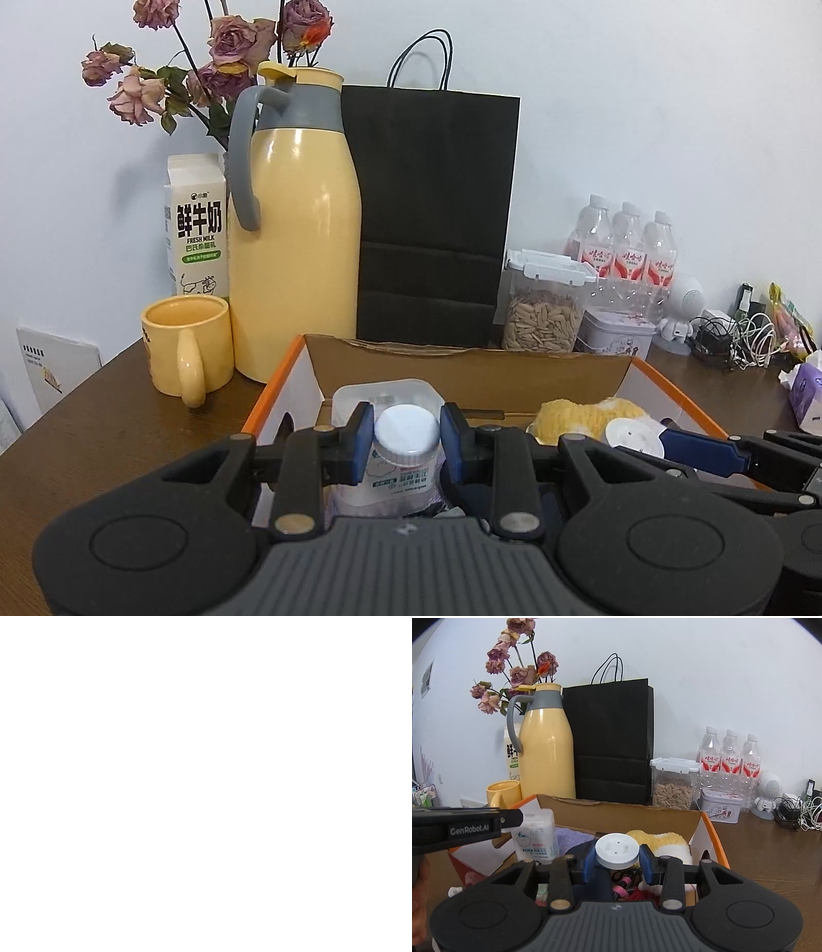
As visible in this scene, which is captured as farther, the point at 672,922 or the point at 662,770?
the point at 662,770

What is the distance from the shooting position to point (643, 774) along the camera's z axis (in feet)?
1.515

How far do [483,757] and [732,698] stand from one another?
1.093 metres

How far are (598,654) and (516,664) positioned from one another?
1.247 ft

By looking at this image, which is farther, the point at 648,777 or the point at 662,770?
the point at 648,777

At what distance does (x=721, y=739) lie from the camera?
461 mm

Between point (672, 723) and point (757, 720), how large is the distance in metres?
0.270

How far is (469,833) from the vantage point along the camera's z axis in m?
0.092

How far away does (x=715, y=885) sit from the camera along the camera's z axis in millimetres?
65

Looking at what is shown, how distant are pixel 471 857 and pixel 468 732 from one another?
38.14 inches

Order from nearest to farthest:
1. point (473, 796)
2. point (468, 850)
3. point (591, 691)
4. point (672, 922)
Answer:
point (672, 922) → point (468, 850) → point (591, 691) → point (473, 796)

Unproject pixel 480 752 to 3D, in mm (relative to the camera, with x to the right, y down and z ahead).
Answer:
(-719, -263, 784)

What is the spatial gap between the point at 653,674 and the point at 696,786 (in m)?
0.349

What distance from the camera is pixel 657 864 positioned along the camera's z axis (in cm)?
10.0

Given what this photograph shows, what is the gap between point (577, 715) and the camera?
47.7 cm

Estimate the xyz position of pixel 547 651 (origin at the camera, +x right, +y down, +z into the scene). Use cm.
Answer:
(-26.5, -57.3, 50.9)

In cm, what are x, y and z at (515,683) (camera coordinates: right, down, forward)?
(-26.7, -31.2, 37.4)

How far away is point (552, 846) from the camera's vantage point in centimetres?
25.0

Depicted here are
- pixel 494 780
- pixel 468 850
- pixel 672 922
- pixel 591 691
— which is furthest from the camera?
pixel 494 780

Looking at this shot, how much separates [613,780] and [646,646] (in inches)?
17.06

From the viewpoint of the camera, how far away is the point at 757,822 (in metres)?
0.414

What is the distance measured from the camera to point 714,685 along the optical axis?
41.8 cm

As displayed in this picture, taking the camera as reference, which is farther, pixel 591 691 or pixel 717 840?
pixel 591 691
